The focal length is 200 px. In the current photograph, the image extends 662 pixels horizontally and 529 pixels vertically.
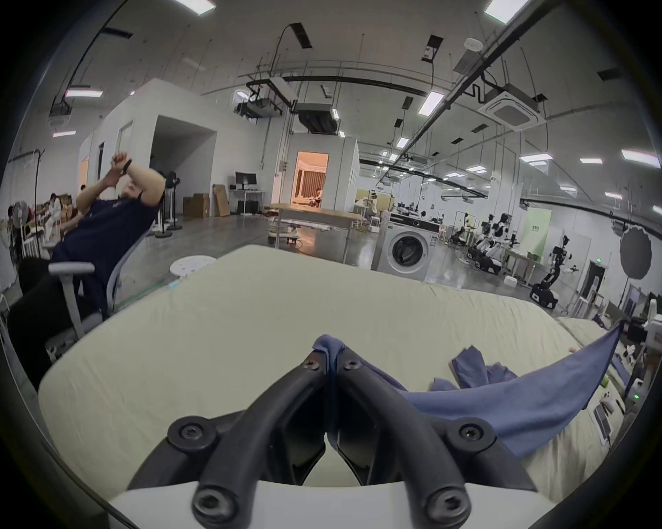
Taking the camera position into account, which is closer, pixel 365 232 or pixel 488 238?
pixel 488 238

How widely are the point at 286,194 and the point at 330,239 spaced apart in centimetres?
353.0

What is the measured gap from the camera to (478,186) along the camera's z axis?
6.606m

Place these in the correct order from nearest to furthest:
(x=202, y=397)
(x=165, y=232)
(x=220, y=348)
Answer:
1. (x=202, y=397)
2. (x=220, y=348)
3. (x=165, y=232)

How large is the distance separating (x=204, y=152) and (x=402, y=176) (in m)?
7.058

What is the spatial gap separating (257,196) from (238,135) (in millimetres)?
2113

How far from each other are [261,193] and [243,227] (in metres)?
2.656

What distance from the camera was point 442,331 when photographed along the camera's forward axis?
545 millimetres

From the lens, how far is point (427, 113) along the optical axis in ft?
11.011

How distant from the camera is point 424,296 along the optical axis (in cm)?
77.8

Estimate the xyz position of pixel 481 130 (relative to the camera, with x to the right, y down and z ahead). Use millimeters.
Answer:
(6084, -5429, 5198)

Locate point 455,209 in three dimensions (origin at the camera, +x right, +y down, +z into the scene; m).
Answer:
(5.135, -2.263, 6.933)

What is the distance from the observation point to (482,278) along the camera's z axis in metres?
3.412

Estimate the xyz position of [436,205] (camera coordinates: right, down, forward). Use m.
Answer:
(4.280, -2.406, 7.125)

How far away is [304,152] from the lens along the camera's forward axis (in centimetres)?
642.9

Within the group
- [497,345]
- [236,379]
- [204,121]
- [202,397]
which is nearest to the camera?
[202,397]

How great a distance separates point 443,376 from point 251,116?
7307mm

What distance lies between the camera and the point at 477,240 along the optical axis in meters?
5.060

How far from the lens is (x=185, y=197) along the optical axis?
430.9 cm

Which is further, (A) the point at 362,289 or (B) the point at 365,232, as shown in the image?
(B) the point at 365,232

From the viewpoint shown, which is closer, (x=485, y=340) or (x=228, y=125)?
(x=485, y=340)

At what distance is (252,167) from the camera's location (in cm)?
570.4

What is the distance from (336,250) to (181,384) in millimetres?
3207
